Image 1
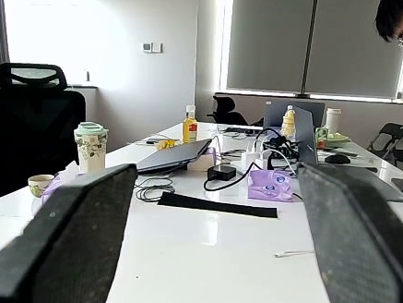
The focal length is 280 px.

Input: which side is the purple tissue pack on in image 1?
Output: right
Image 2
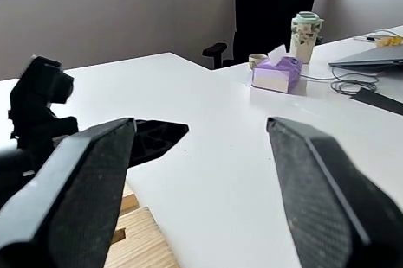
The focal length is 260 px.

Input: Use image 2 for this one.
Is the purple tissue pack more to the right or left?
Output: right
